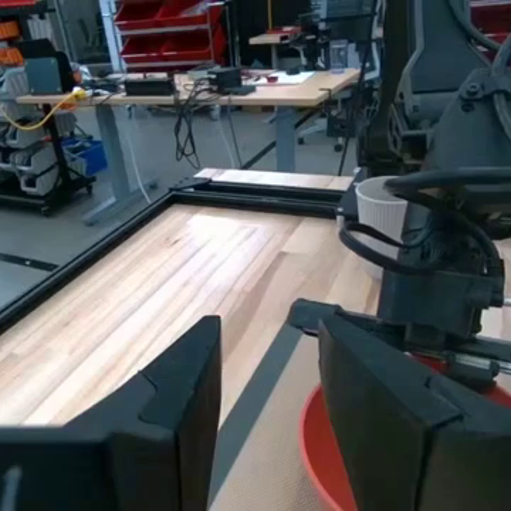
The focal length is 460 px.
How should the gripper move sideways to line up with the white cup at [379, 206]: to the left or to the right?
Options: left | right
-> right
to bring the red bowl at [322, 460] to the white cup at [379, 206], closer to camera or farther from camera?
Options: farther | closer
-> farther
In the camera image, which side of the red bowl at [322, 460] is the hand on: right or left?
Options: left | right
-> left
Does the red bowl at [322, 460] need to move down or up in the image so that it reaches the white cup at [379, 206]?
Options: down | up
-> up
